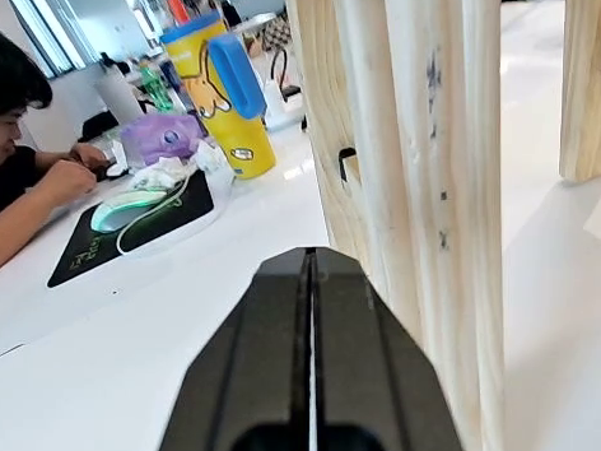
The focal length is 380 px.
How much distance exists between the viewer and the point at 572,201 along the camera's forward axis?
0.959 ft

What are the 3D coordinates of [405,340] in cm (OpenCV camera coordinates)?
(1.8, 1.9, 6.4)

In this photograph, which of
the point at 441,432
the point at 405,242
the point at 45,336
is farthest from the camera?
the point at 45,336

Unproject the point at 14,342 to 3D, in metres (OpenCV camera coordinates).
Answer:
(-0.314, 0.128, 0.427)

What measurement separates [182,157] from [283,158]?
0.21 metres

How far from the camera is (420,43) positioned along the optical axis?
0.09 m

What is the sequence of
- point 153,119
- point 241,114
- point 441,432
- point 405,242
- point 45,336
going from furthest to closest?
point 153,119
point 241,114
point 45,336
point 405,242
point 441,432

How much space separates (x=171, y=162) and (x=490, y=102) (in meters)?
0.64

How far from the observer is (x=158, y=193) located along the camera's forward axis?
62.4 cm

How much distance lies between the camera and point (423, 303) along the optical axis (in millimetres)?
116

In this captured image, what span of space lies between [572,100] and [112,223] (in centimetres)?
59.3

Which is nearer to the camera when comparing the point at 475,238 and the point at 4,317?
the point at 475,238

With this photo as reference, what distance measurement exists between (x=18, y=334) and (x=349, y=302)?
505 mm

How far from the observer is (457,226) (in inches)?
4.02

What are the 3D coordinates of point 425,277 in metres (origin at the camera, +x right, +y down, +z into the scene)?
(0.036, 0.015, 0.111)

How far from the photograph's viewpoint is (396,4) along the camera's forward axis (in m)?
0.08

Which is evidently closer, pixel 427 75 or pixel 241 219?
pixel 427 75

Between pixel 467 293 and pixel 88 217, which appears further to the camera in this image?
pixel 88 217

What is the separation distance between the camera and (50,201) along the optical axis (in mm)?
739

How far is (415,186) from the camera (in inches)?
3.89

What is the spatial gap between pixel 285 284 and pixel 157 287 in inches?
14.61

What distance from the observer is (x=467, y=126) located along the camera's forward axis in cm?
9.0

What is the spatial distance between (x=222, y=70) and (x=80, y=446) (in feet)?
1.35
